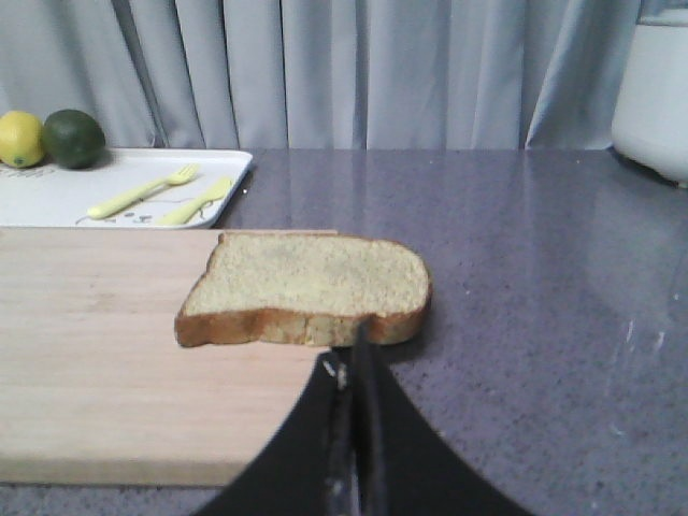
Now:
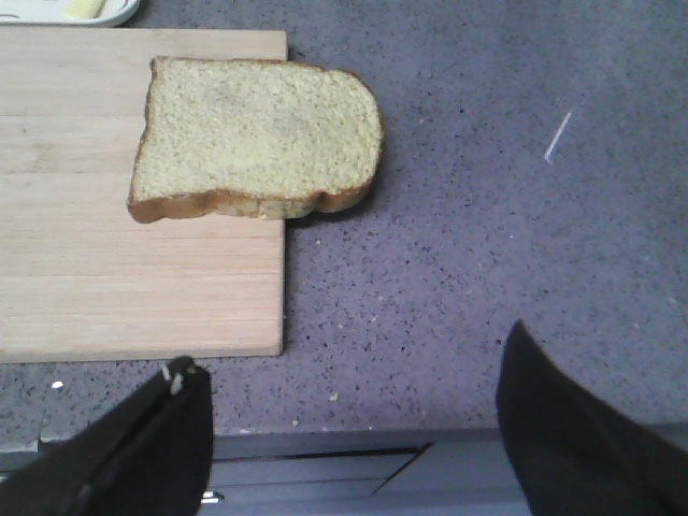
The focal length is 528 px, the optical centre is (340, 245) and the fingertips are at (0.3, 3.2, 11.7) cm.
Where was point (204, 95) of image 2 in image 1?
[263, 252]
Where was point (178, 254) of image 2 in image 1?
[217, 372]
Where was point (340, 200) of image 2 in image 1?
[391, 325]
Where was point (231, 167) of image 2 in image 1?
[282, 294]
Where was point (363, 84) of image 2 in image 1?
[409, 249]
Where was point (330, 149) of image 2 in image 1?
[379, 286]
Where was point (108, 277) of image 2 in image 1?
[137, 390]
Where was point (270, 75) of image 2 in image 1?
[323, 242]
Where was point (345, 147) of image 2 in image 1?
[394, 286]
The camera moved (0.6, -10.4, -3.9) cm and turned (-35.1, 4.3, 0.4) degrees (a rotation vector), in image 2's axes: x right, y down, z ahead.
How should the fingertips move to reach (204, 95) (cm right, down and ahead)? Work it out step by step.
In image 1: (263, 252)
Lens distortion: small
With the camera's turn undone = (263, 252) rotated by (35.1, -4.3, -0.4) degrees = (198, -118)
Parallax in y = -118 − 95 = -213 px
Pixels from centre = -118 − 245 = -363 px
Depth = (focal length × move down − pixels from centre × move ahead) / parallax = (528 × (-10.4) − (-363) × (-3.9)) / (-213) = (-5491.2 − 1415.7) / (-213) = -6906.9 / (-213) = 32.4 cm
Right of the camera = (x − centre x) × depth / focal length = (204 − 340) × 32.4 / 528 = -8.3 cm
Down from the camera = (y − centre y) × depth / focal length = (95 − 245) × 32.4 / 528 = -9.2 cm
Offset = (right, down, depth) − fingertips = (-8.3, -9.2, 32.4) − (0.3, 3.2, 11.7) = (-8.6, -12.4, 20.7) cm
If I closed now, would that point be between the fingertips? no
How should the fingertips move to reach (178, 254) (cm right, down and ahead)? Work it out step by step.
In image 1: (217, 372)
Lens distortion: small
With the camera's turn undone = (217, 372) rotated by (35.1, -4.3, -0.4) degrees = (166, 36)
Parallax in y = 36 − 254 = -218 px
Pixels from centre = 36 − 245 = -209 px
Depth = (focal length × move down − pixels from centre × move ahead) / parallax = (528 × (-10.4) − (-209) × (-3.9)) / (-218) = (-5491.2 − 815.1) / (-218) = -6306.3 / (-218) = 28.9 cm
Right of the camera = (x − centre x) × depth / focal length = (178 − 340) × 28.9 / 528 = -8.9 cm
Down from the camera = (y − centre y) × depth / focal length = (254 − 245) × 28.9 / 528 = 0.5 cm
Offset = (right, down, depth) − fingertips = (-8.9, 0.5, 28.9) − (0.3, 3.2, 11.7) = (-9.2, -2.7, 17.2) cm
If I closed now, would that point be between the fingertips? no
